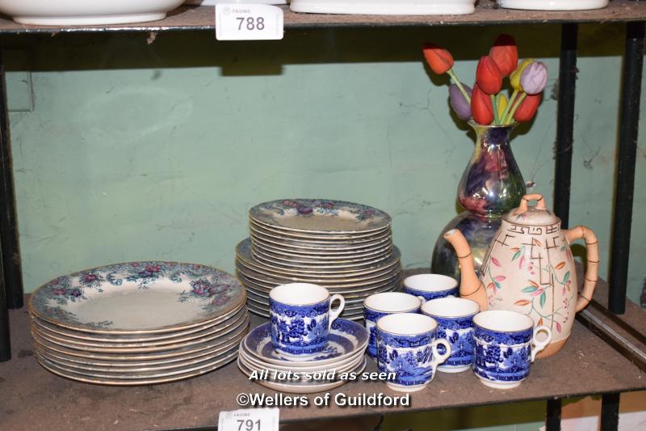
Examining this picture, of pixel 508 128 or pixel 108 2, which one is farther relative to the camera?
pixel 508 128

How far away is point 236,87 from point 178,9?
0.94 ft

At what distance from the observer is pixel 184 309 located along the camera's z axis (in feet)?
4.17

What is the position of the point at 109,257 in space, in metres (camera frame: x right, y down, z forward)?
(-0.43, 0.08, 1.59)

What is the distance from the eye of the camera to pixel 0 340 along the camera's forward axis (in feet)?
4.04

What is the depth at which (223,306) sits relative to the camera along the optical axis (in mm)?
1233

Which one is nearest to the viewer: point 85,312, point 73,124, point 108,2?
point 108,2

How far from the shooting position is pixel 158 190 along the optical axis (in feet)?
5.13

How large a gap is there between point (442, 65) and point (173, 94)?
0.51 m

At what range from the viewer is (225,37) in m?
1.06

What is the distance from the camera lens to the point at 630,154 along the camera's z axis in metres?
1.32

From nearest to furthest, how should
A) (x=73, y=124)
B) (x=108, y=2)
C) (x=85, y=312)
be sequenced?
(x=108, y=2) < (x=85, y=312) < (x=73, y=124)

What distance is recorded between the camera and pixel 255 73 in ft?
5.02

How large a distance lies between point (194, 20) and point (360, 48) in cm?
50

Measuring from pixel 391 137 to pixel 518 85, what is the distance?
296mm

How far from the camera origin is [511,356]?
3.76 ft

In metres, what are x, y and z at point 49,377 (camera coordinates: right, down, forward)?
(-0.41, 0.24, 1.20)

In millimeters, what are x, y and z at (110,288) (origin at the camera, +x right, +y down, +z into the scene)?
(-355, 121, 1335)

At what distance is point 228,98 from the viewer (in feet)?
5.03

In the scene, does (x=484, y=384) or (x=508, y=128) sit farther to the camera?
(x=508, y=128)

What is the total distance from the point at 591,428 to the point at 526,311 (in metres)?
0.82

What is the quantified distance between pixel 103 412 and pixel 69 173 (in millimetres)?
573

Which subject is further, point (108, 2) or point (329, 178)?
point (329, 178)
